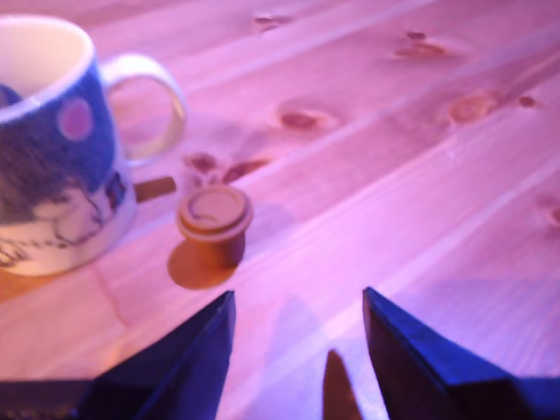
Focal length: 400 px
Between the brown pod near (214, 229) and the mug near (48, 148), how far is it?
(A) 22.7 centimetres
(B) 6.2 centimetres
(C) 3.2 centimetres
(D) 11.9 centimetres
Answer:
B
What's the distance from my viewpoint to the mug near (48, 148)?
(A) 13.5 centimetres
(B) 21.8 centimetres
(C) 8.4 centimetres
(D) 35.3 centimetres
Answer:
A
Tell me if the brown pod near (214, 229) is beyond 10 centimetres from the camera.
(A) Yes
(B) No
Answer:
A
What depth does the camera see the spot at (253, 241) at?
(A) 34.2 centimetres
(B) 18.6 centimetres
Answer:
B
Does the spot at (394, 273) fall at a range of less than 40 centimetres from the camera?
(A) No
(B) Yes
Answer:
B
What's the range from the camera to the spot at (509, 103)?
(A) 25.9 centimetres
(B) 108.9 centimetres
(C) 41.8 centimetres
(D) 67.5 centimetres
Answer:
A
